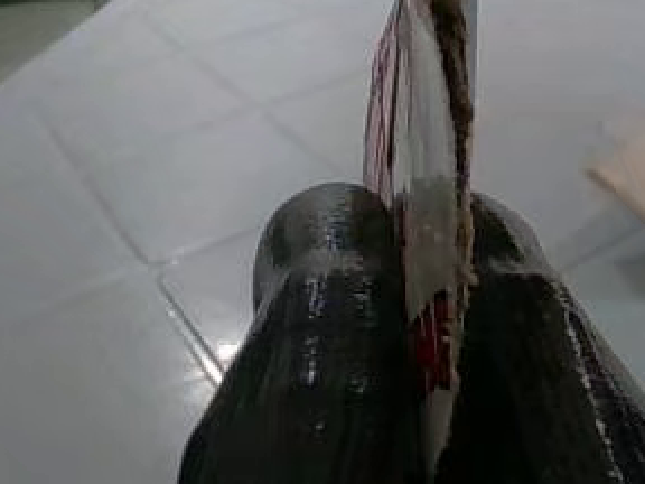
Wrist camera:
### Please report the distance between the lens and the spot at pixel (92, 366). (in centimeters)
30.6

### Depth to the spot at pixel (124, 373), please. (in centimeters)
30.3

### How far does the camera sit from the spot at pixel (381, 339)? (in centimeters)
6.9

